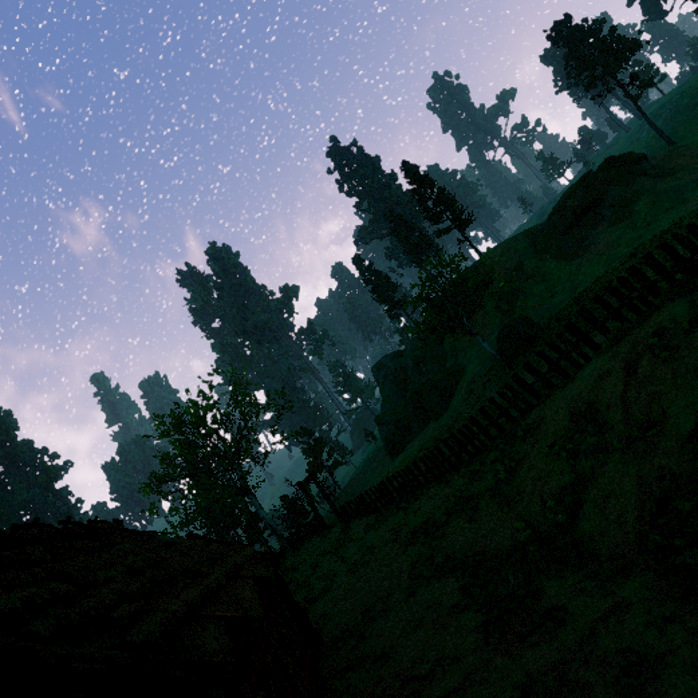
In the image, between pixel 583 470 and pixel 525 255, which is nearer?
pixel 583 470

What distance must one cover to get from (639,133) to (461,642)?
96.8 m

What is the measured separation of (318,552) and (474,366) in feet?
82.9

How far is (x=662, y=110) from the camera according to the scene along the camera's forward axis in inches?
2964

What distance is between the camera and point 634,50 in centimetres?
5888

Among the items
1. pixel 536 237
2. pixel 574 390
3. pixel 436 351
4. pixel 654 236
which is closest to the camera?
pixel 574 390

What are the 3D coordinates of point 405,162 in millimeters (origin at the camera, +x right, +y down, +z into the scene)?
(7402, -24412, 57833)

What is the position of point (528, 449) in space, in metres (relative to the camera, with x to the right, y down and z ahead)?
(5.36, 3.03, 12.93)

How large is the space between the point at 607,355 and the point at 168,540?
13.7 metres

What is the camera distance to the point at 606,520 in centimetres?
894

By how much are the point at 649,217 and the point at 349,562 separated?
36.0 m

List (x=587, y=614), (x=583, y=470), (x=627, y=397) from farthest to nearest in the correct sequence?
(x=583, y=470) > (x=627, y=397) > (x=587, y=614)

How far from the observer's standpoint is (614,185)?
42.5m

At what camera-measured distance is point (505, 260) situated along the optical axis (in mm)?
47911

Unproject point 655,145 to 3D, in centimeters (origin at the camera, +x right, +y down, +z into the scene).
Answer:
(4691, -3097, 6873)

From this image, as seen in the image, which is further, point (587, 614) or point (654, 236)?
point (654, 236)

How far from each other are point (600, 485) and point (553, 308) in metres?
31.5

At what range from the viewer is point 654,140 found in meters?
70.8

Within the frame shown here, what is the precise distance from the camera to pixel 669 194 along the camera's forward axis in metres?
36.1

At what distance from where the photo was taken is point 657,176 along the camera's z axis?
131 feet

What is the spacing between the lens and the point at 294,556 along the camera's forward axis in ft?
90.8

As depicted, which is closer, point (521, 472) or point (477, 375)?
point (521, 472)

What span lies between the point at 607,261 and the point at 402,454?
85.1ft
